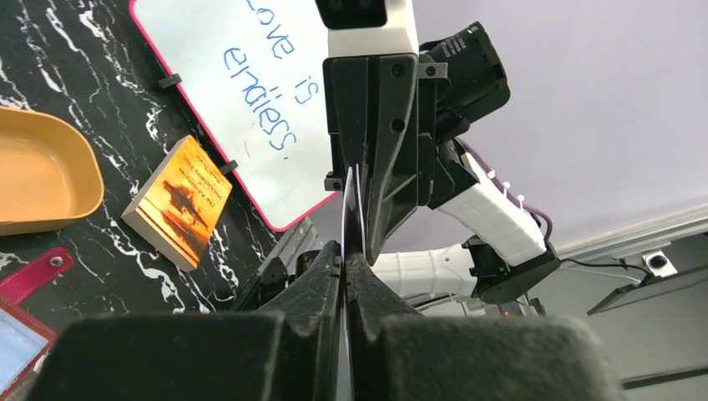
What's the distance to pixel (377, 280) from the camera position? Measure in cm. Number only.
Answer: 10.0
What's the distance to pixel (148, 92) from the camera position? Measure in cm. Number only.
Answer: 51.6
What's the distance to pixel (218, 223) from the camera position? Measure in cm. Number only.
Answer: 55.4
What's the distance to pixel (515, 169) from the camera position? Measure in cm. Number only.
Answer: 71.8
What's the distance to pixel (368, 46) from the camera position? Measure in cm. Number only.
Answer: 22.4
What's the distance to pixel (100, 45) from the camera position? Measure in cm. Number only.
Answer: 46.8
